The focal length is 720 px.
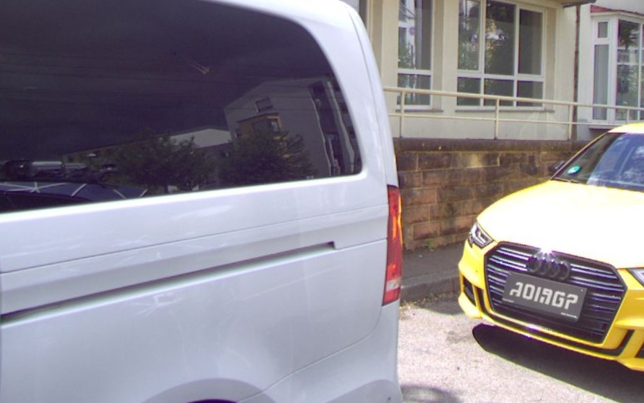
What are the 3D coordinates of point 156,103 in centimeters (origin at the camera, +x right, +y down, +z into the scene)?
(-40, -23, 170)

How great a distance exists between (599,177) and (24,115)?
447 cm

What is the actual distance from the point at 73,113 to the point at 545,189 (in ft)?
13.0

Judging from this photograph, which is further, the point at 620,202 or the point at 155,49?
the point at 620,202

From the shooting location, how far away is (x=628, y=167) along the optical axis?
20.5 feet

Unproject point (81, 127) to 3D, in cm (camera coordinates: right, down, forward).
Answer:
(-56, -16, 164)

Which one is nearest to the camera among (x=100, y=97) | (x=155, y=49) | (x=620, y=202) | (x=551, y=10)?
(x=100, y=97)

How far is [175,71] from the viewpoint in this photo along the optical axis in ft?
5.87

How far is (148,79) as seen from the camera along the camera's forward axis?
5.68 feet

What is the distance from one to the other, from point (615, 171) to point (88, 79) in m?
5.46

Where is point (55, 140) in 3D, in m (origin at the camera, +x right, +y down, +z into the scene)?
(-0.59, -0.13, 1.58)

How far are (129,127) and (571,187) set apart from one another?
3853 mm

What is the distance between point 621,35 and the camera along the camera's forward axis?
19.3 meters

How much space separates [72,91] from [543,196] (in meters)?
3.85

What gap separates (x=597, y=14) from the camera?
1568 cm

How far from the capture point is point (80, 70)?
1.61 metres

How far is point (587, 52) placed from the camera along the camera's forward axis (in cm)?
1558

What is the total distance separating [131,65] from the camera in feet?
5.59

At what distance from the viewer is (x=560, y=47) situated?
14.5 meters

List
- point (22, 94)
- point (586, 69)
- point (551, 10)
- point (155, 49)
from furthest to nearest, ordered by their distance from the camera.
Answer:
point (586, 69), point (551, 10), point (155, 49), point (22, 94)

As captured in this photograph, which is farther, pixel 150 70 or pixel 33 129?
pixel 150 70

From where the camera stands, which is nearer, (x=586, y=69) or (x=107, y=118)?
(x=107, y=118)

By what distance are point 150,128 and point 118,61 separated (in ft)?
0.96
